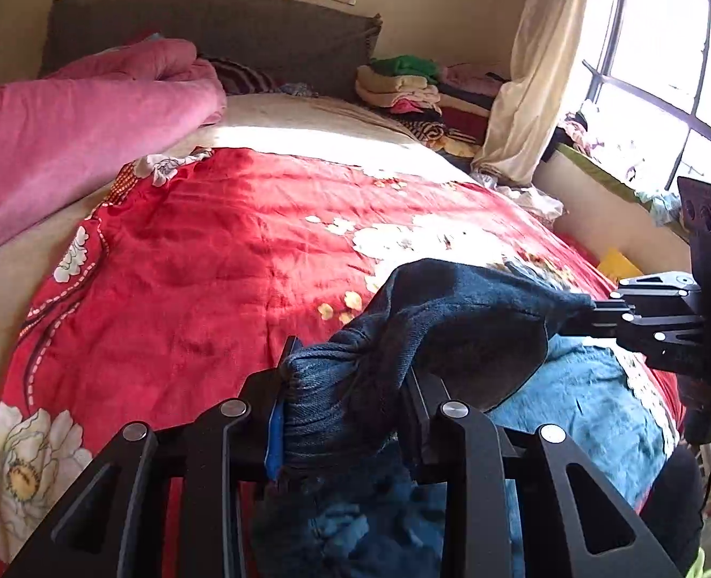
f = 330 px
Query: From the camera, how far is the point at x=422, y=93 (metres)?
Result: roughly 1.555 metres
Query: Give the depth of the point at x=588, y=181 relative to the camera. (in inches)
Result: roughly 58.7 inches
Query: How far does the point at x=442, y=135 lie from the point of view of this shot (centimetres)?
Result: roughly 161.0 centimetres
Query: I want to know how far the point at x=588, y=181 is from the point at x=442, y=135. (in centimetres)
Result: roughly 91.6 centimetres
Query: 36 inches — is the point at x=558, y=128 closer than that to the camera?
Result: no
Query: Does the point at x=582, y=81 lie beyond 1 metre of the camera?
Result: yes
